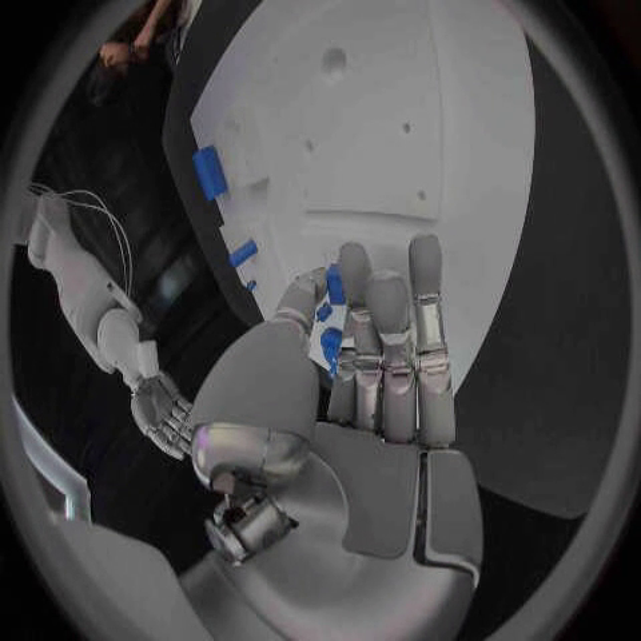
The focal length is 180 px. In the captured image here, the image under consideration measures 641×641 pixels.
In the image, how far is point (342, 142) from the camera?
9.3cm

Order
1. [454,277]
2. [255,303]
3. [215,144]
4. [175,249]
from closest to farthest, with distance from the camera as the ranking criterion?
[454,277] → [215,144] → [255,303] → [175,249]

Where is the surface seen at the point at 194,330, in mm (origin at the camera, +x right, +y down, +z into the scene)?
(-986, 65, 1176)

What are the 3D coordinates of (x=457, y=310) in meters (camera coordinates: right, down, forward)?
(0.096, -0.005, 0.111)

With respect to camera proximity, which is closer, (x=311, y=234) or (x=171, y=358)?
(x=311, y=234)

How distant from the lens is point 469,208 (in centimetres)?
7.5

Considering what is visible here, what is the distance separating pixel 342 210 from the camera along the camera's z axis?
12.2cm

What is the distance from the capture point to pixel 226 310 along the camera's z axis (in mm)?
1305

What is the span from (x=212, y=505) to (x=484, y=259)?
0.92 meters

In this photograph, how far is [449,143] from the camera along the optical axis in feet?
0.21

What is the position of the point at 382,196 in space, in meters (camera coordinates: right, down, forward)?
(0.035, -0.060, 0.099)

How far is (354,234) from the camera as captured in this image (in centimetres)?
13.0

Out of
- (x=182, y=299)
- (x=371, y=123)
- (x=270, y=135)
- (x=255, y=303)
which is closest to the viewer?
(x=371, y=123)

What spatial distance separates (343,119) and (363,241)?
0.221 feet

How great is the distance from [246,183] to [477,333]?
22.3 centimetres

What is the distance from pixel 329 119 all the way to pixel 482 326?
0.15 meters

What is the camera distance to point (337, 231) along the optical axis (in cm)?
14.1

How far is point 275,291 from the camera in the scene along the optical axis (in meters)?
0.27

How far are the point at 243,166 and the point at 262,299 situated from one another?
233mm

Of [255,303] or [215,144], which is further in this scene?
[255,303]

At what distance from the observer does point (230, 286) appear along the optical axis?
49.9cm

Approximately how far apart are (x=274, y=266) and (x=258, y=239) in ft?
0.11
